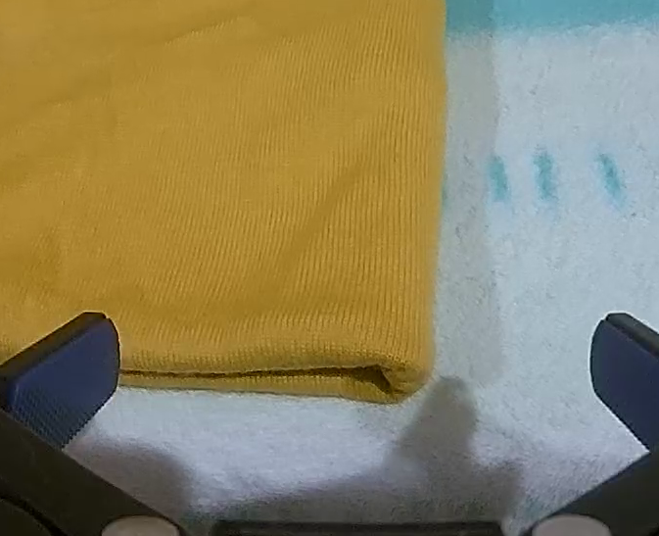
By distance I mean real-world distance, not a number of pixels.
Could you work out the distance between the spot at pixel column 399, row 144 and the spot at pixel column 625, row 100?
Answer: Estimated: 10.0 cm.
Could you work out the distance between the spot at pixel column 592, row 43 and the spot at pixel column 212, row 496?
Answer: Estimated: 22.8 cm.
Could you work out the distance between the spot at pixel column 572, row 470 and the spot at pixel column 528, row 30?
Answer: Estimated: 18.6 cm.
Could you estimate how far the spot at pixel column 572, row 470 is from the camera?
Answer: Roughly 19.0 cm.
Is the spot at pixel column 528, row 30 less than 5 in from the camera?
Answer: No
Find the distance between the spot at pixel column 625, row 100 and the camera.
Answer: About 26.2 cm from the camera.
